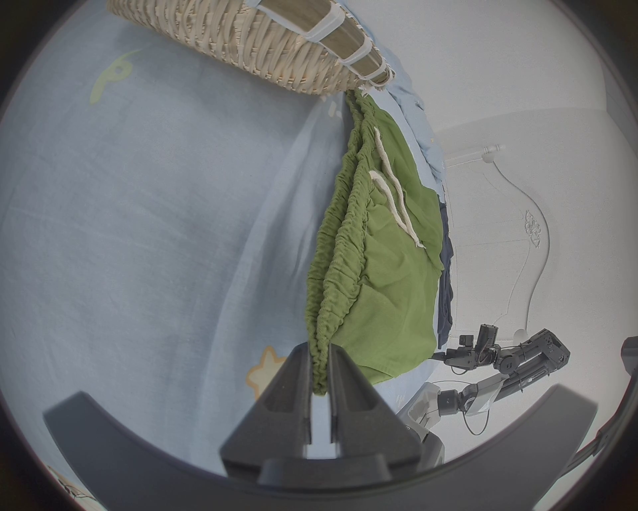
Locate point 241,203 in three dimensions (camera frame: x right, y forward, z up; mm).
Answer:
(-44, 90, 30)

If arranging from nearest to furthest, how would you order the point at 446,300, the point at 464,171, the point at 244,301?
the point at 244,301 → the point at 446,300 → the point at 464,171

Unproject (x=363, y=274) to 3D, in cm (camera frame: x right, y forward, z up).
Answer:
(3.2, 12.2, -1.4)

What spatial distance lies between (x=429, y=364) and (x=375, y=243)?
57.1cm

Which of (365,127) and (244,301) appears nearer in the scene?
(244,301)

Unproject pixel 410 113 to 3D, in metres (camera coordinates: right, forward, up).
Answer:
(0.349, 0.495, 0.546)

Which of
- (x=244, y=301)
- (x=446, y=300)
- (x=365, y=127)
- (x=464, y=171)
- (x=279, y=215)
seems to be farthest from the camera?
(x=464, y=171)

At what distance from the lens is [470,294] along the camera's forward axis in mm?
760

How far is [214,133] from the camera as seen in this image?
0.078 m

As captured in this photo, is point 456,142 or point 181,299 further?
point 456,142

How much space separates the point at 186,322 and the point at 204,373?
0.091 feet

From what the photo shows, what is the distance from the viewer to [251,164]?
0.095 m

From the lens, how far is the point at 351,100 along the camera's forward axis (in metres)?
0.177

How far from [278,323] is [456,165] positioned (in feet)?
5.240

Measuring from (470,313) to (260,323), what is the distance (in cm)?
110.4

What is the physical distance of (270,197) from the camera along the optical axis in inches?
4.08

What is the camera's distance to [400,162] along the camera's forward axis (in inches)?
7.64

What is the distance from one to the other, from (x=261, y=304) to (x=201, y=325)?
0.034 meters

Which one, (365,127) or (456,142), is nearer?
(365,127)

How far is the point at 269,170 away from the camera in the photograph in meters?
0.104

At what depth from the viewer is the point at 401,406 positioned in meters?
0.257

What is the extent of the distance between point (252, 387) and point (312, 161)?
0.545ft

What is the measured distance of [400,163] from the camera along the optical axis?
0.194 meters
